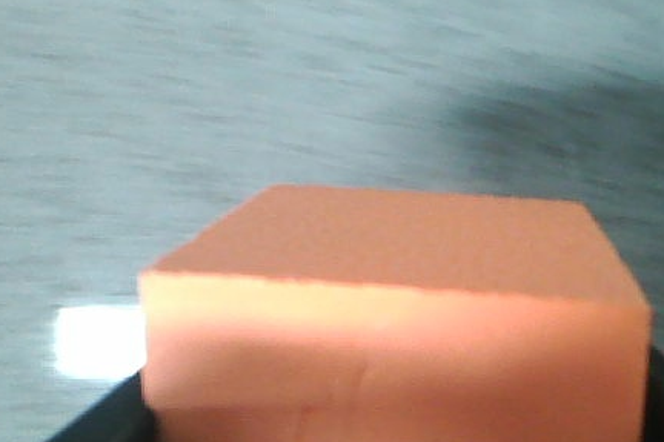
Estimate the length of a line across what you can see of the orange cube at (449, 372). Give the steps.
Physical span ≈ 5.5 cm
Endpoints: (143, 372), (646, 372)
Apparent span = 646 − 143 = 503 px
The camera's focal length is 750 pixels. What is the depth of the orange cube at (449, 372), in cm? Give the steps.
Depth = focal length × physical span ÷ apparent span = 750 × 5.5 ÷ 503 = 8.2 cm
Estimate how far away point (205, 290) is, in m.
0.084
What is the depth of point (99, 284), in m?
0.222
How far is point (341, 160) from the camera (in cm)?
21.1
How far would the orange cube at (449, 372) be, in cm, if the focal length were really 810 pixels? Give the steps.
Depth = focal length × physical span ÷ apparent span = 810 × 5.5 ÷ 503 = 8.9 cm
